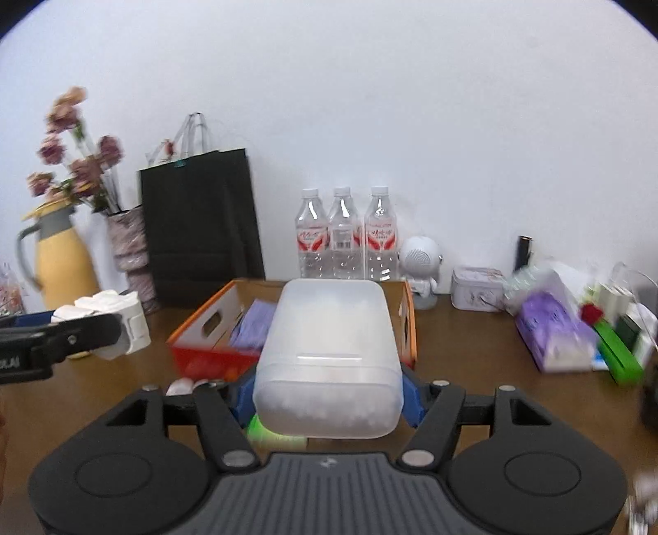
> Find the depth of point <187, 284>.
629 millimetres, roughly.
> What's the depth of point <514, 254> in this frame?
Its depth is about 566 millimetres.
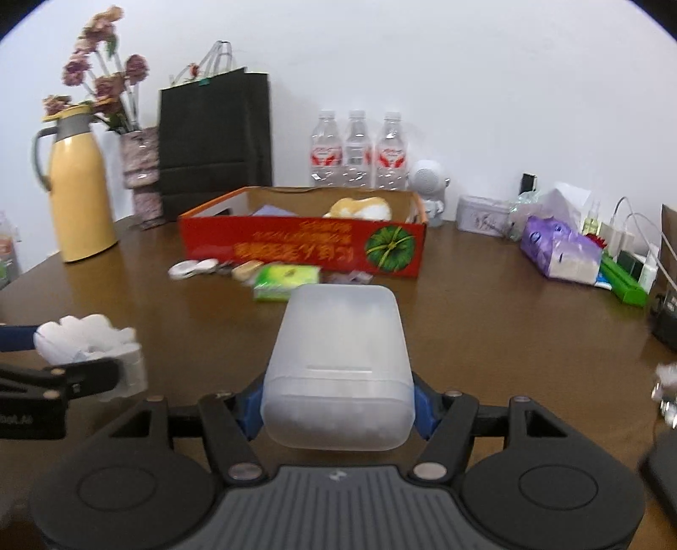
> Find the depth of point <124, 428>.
67 millimetres, roughly.
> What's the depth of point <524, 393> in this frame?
Its depth is about 216 millimetres.
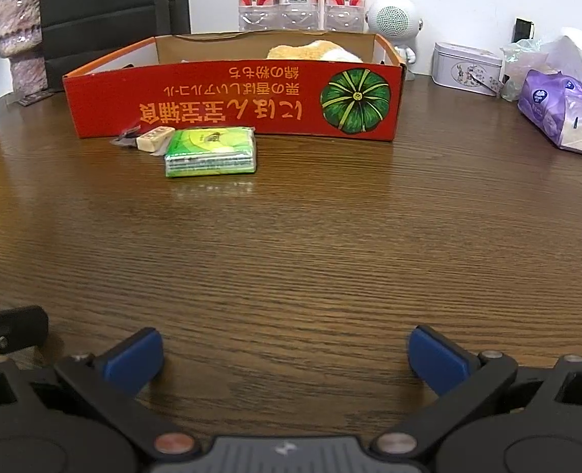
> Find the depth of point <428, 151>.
315 millimetres, roughly.
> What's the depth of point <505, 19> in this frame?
Its depth is about 491 millimetres.
